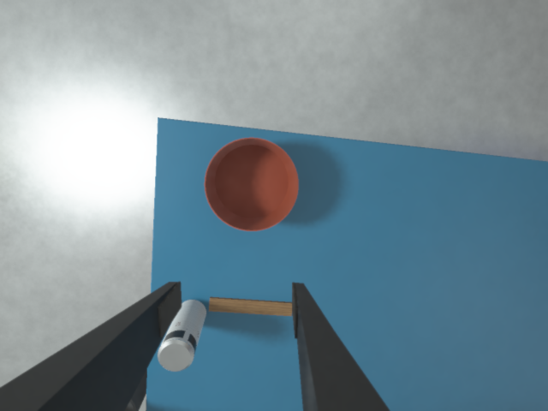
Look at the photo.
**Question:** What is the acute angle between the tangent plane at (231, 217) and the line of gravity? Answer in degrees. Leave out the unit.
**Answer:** 7

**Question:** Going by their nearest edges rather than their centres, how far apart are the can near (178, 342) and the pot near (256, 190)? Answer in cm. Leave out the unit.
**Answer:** 17.5

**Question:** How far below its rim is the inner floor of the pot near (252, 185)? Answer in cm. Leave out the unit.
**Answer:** 6.6

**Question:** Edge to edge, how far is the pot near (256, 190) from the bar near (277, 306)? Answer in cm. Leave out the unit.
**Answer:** 16.0

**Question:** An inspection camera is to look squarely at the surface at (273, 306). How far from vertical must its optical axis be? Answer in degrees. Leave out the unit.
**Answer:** 2

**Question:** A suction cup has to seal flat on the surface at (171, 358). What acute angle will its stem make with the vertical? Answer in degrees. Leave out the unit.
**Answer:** 0

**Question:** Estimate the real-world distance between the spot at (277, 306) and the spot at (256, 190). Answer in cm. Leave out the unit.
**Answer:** 23.3

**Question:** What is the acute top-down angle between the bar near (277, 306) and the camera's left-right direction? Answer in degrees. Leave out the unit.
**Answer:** 6

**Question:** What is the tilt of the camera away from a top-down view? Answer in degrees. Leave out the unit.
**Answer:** 10

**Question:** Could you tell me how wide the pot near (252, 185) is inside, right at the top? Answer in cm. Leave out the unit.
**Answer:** 14.5

